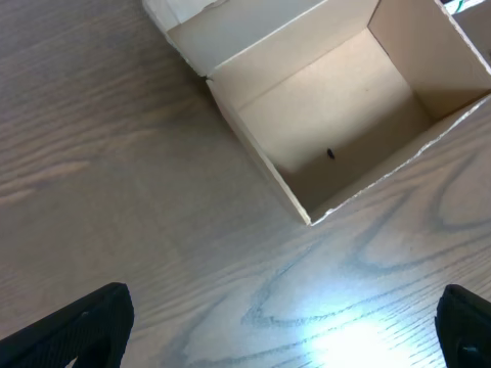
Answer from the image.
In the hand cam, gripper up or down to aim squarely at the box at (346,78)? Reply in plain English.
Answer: Up from the camera's view.
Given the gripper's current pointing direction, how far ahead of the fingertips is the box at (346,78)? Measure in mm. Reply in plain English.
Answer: 303 mm more.
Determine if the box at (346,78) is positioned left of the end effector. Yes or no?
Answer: no
